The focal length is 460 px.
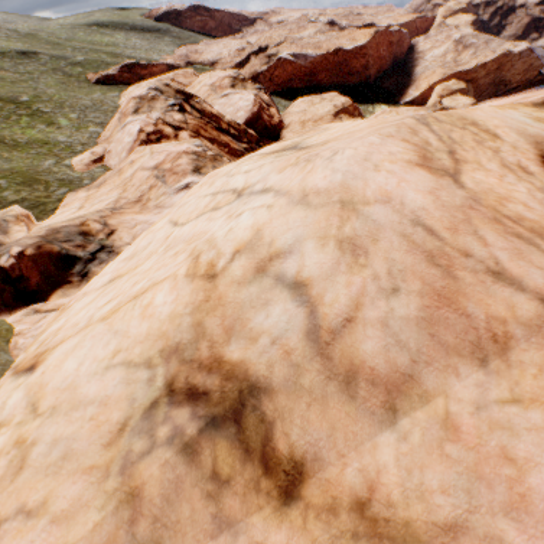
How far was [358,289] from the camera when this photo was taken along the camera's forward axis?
12.4 ft

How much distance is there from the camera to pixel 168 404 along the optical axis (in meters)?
3.67

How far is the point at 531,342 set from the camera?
339 centimetres

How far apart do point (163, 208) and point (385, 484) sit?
2692 centimetres

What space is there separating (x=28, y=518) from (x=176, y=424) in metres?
1.21

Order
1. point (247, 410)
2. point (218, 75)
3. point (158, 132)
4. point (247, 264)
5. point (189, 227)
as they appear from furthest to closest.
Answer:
point (218, 75) > point (158, 132) > point (189, 227) > point (247, 264) > point (247, 410)

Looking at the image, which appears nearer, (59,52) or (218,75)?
(218,75)

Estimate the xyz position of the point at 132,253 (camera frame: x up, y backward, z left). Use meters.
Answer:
(0.31, -7.03, 2.13)

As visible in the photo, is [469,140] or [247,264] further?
[469,140]

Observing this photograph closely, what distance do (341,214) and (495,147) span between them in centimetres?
255

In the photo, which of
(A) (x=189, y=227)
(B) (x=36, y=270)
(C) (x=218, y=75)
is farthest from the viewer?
(C) (x=218, y=75)

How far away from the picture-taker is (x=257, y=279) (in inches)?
166

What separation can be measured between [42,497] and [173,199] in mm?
26243

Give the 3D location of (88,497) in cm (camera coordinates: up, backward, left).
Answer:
(-154, -333, 127)

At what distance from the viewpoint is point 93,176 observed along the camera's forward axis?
128 feet

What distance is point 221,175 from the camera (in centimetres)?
758

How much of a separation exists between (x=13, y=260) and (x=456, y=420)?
933 inches

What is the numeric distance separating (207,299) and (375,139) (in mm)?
2606

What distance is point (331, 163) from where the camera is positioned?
4.78 m

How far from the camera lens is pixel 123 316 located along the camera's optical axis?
15.4ft

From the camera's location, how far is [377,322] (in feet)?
11.8

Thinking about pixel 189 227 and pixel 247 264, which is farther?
pixel 189 227

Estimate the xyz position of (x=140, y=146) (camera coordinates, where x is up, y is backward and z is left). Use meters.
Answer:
(10.68, -38.19, 11.07)
